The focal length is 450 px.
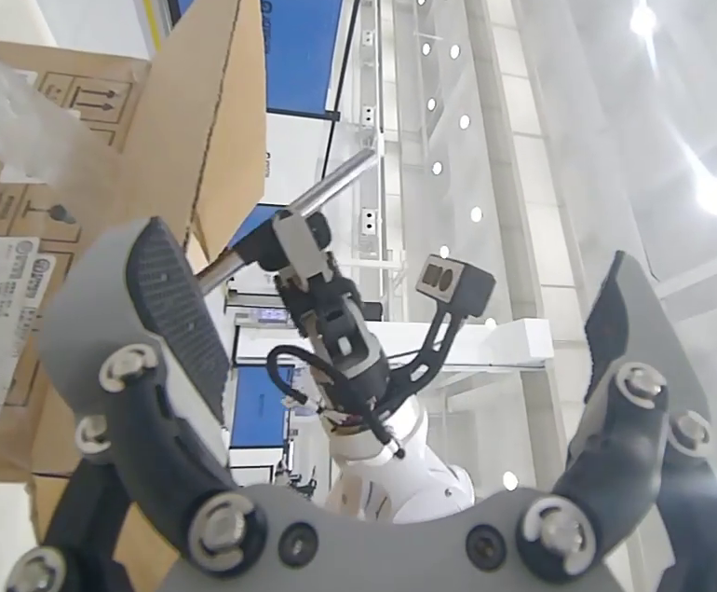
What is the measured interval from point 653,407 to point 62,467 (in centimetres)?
21.8

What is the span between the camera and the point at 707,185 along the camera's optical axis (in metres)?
3.809

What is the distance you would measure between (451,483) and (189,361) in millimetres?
300

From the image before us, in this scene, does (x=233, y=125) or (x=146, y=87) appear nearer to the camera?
(x=146, y=87)

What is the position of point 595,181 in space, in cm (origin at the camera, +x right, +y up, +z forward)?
(290.8, 138.7, 511.8)

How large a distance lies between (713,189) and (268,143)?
4.049 m

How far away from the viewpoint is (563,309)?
556.2 cm

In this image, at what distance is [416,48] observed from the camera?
793.2 cm

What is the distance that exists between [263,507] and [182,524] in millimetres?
13

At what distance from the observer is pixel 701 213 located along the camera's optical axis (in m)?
3.911

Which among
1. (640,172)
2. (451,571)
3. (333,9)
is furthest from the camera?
(640,172)

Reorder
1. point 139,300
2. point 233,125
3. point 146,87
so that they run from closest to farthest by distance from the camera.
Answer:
point 139,300, point 146,87, point 233,125

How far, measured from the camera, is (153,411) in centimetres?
8.0

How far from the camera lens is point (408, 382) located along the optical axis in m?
0.343

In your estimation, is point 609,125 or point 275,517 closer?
point 275,517

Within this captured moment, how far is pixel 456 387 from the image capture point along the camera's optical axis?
7.188 m

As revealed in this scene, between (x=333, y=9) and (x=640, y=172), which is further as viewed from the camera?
(x=640, y=172)

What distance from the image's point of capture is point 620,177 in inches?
187.88

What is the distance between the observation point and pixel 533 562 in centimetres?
5.9

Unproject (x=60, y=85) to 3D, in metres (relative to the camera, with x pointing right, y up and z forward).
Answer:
(-0.191, 0.132, 0.273)

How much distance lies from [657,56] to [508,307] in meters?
3.497

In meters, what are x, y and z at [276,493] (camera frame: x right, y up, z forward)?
(-0.012, -0.029, 0.071)

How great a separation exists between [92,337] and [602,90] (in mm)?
6158
